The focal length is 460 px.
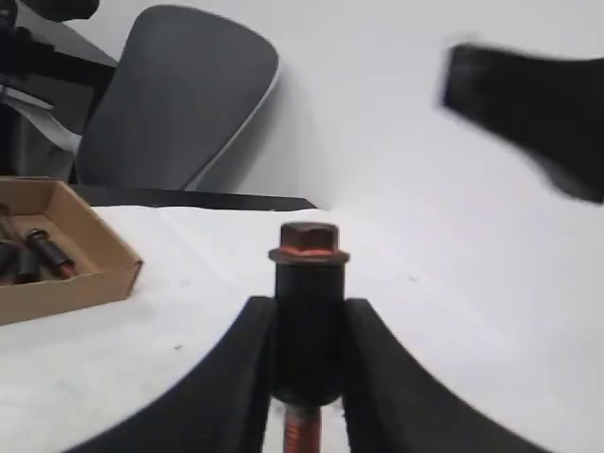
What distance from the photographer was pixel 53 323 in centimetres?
35.3

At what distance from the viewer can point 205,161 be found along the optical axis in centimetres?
91.8

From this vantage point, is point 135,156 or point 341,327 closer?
point 341,327

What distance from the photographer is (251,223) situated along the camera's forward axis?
68.3 centimetres

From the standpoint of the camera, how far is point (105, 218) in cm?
52.4

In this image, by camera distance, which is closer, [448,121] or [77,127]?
[448,121]

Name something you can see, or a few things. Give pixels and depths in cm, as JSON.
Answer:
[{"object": "bolt", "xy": [309, 239], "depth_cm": 11.2}]

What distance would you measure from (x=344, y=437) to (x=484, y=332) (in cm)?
37.3

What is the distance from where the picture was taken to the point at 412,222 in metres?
0.779

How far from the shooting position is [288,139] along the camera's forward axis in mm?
951

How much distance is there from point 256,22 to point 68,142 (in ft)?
1.945

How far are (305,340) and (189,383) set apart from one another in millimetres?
38

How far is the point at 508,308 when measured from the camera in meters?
0.685

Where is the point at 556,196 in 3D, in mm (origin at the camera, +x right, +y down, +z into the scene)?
(344, -13, 638)

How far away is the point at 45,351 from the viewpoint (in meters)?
0.327

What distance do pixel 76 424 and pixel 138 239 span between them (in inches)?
9.85

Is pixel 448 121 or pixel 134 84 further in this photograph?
pixel 134 84

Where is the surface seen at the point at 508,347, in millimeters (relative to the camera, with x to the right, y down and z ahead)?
(287, 198, 656)
